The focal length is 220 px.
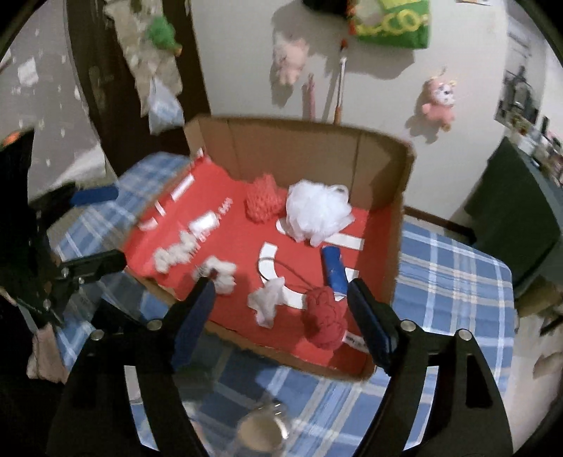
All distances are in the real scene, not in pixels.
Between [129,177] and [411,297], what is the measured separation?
0.711 m

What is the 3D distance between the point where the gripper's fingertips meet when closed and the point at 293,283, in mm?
151

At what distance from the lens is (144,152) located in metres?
1.031

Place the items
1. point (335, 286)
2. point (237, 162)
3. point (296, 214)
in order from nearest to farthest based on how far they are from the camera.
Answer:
point (335, 286)
point (296, 214)
point (237, 162)

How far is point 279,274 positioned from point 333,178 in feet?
0.556

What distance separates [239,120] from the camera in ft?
1.049

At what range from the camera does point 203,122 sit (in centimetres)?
34.8

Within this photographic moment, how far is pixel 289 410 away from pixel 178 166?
55.3cm

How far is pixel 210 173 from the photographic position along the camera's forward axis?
40.1 cm

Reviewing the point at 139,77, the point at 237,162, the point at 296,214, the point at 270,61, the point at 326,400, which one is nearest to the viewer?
the point at 326,400

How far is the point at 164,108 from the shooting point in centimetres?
90.3

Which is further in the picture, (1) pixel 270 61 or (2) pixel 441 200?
(2) pixel 441 200

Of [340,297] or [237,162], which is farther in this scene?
[237,162]

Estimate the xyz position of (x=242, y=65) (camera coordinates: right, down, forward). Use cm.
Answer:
(-22.3, -95.5, 104.3)

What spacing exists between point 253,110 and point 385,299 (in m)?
1.374

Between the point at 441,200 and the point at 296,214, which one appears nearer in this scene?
the point at 296,214

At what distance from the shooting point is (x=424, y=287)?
0.811ft

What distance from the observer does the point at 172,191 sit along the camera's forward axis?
0.347 m

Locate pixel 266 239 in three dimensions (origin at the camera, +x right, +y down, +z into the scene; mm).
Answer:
(-19, 23, 322)

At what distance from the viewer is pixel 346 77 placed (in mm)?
868

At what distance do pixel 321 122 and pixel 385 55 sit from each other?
0.877 meters

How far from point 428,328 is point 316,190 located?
9.59 inches

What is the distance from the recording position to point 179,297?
0.262 m

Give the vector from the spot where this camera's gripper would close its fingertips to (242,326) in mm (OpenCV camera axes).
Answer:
(-45, 86, 109)

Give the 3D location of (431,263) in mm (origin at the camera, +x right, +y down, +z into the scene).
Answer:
(232, 61, 269)

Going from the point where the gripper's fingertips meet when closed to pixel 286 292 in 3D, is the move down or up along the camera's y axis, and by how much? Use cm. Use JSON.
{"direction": "down", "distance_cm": 5.0}

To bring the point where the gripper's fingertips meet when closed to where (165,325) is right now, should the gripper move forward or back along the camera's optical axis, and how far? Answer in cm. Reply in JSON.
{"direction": "back", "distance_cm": 5.7}
